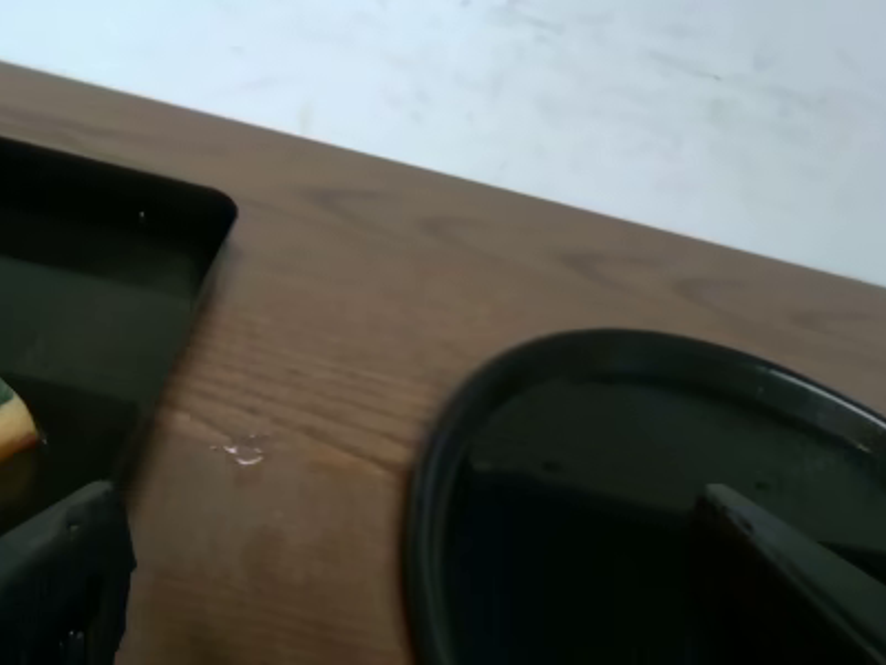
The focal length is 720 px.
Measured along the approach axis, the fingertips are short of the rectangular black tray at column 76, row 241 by 11.4 inches.
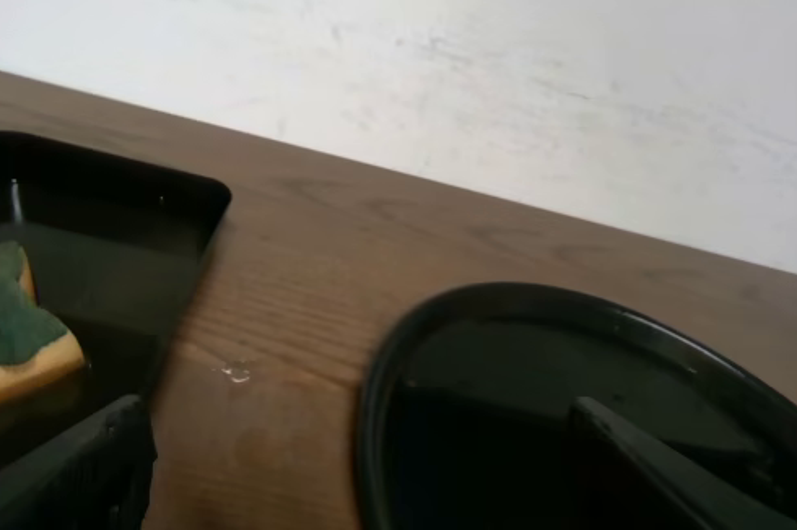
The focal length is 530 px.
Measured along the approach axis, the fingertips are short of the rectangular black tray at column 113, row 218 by 11.4 inches.
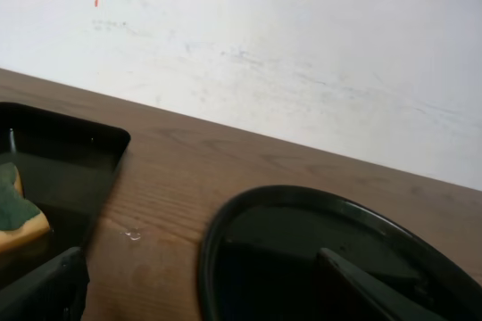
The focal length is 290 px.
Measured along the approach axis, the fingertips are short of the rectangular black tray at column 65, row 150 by 11.4 inches.
